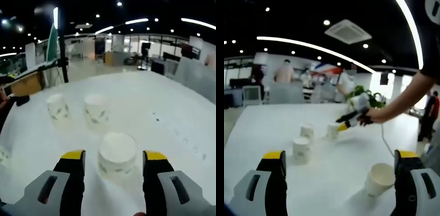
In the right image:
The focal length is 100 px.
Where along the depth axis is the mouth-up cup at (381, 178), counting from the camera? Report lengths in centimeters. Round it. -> Around 15 cm.
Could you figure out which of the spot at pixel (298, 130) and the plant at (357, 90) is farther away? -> The plant at (357, 90), it's more distant.
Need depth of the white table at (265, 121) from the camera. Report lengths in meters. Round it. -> About 0.51 m from the camera.
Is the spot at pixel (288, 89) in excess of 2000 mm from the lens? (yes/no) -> No
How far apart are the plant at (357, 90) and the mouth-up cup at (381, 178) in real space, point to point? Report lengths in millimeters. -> 802 mm or so.
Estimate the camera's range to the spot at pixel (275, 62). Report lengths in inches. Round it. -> It's about 153 in away.
